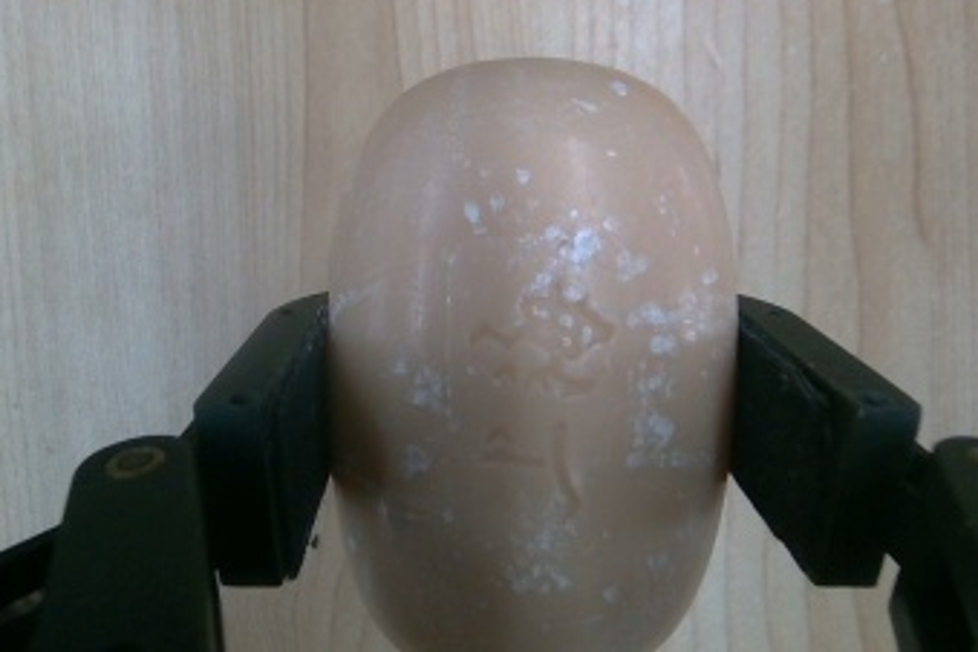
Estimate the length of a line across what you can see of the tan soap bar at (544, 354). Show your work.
True size ≈ 5.1 cm
Opposite edges: (330, 354), (734, 354)
Size in the image = 734 - 330 = 404 px
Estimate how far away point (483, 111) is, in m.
0.07
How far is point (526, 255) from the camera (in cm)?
6.7
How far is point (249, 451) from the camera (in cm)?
6.6
